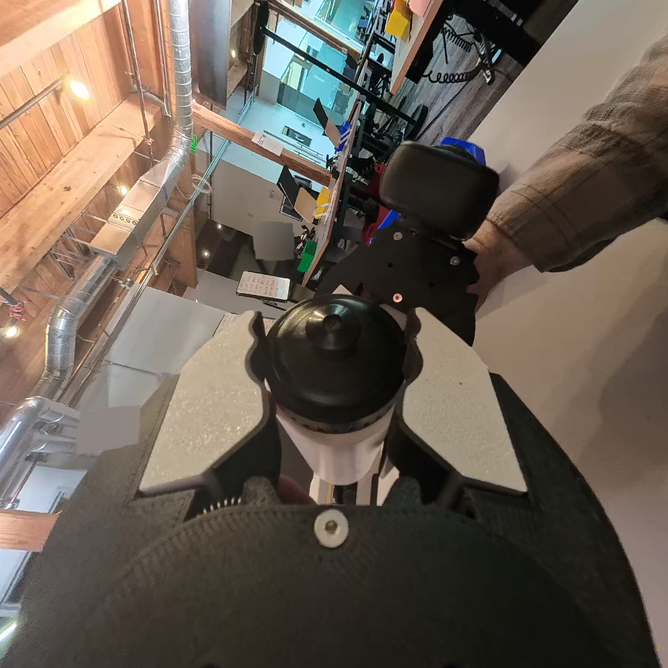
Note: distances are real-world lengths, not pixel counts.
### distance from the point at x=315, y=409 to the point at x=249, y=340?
From the point at x=315, y=409 to the point at x=249, y=340 it is 37 millimetres.

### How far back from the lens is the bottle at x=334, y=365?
From where the picture was taken, the bottle at x=334, y=365 is about 113 millimetres away.

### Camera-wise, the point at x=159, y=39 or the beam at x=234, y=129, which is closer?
Weighing the point at x=159, y=39 against the beam at x=234, y=129 for camera distance, the nearer is the point at x=159, y=39.

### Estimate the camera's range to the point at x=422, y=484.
Looking through the camera, the point at x=422, y=484 is about 68 millimetres away.

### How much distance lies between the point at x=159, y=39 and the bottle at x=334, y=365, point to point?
The real-world distance between the point at x=159, y=39 and the bottle at x=334, y=365 is approximately 4902 millimetres.

